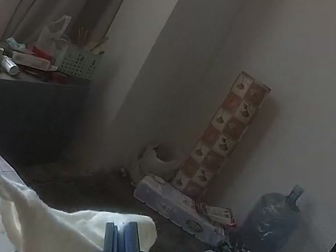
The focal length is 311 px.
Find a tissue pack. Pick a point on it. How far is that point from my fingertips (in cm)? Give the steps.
Where the fingertips would meet: pixel (122, 237), depth ≈ 13.1 cm
Tissue pack: pixel (175, 208), depth ≈ 147.3 cm
Ahead = object depth - fingertip depth = 147.3 - 13.1 = 134.2 cm
Right of the fingertips ≈ 25.5 cm
Down from the fingertips ≈ 21.8 cm
Straight-line distance = √(ahead² + right² + down²) = √(134.2² + 25.5² + 21.8²) = 138.3 cm
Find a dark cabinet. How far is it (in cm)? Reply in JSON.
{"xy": [30, 107], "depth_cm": 111.9}
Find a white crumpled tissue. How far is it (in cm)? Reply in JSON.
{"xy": [60, 228], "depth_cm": 12.6}
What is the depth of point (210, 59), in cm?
166.3
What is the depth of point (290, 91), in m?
1.459
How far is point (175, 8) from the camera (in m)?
1.202
